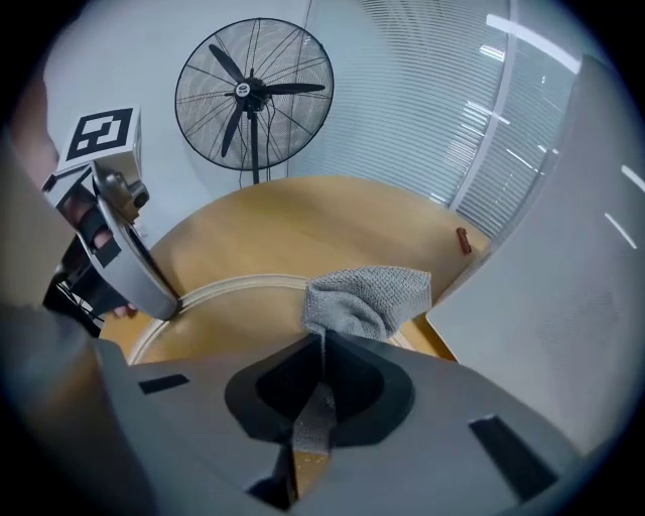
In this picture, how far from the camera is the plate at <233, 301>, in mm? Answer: 122mm
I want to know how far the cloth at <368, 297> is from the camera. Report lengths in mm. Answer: 105mm
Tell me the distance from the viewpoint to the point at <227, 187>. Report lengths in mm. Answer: 860mm
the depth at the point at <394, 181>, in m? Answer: 0.668m
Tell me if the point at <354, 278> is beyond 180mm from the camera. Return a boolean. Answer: False
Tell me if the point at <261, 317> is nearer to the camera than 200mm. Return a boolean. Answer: True
